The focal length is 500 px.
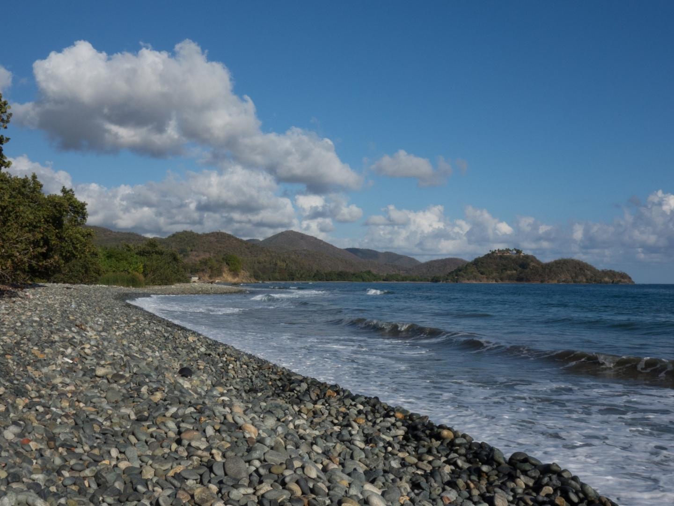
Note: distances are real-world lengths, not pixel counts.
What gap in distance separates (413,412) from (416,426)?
1.39 m

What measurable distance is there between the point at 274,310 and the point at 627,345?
22.6 meters

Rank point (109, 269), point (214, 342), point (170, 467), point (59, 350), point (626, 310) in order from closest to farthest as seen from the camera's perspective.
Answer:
1. point (170, 467)
2. point (59, 350)
3. point (214, 342)
4. point (626, 310)
5. point (109, 269)

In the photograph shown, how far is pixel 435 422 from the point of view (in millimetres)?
8197

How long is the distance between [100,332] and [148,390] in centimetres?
630

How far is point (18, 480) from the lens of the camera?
4158 mm

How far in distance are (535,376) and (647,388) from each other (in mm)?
2433

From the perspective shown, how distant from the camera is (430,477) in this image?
5.77 meters

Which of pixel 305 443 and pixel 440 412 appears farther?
pixel 440 412

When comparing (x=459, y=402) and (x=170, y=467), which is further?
(x=459, y=402)

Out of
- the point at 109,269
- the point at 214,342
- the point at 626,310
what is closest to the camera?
the point at 214,342

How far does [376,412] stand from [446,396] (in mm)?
2640

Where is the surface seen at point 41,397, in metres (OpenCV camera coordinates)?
(-3.73, 1.82, 6.22)

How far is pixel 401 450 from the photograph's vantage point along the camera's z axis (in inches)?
261

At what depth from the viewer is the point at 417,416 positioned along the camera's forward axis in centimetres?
799

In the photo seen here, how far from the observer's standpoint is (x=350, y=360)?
14.4 meters

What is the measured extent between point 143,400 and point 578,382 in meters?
10.2

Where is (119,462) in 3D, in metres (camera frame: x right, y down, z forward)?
(-2.16, 2.08, 4.90)

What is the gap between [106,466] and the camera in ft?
15.6

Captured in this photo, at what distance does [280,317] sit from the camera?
1157 inches

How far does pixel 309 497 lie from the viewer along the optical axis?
15.6 feet

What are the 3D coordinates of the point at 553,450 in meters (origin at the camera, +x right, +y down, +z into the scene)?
(3.06, 2.80, 7.08)
